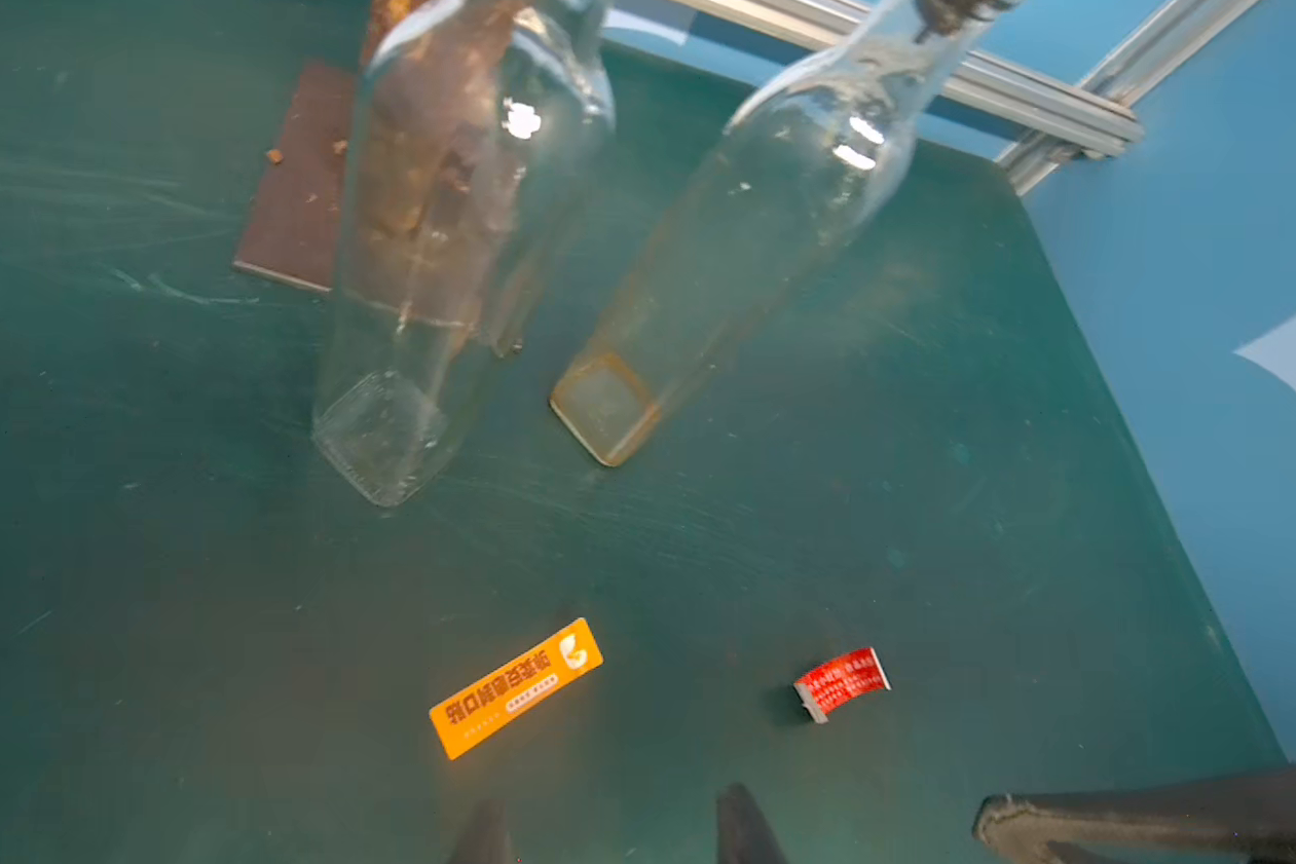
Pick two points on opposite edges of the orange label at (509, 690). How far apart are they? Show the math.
True span ≈ 7.5 cm
Opposite edges: (439, 737), (592, 637)
Span in the image = sqrt((592 - 439)^2 + (737 - 637)^2) = 183 px
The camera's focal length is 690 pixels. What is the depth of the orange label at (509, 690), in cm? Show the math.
Distance from the camera = focal length * true span / span in the image = 690 * 7.5 / 183 = 28.3 cm
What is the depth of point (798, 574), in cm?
38.2
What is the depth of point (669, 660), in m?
0.331
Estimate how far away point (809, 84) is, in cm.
21.0
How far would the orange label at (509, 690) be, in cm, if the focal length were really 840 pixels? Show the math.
Distance from the camera = focal length * true span / span in the image = 840 * 7.5 / 183 = 34.4 cm
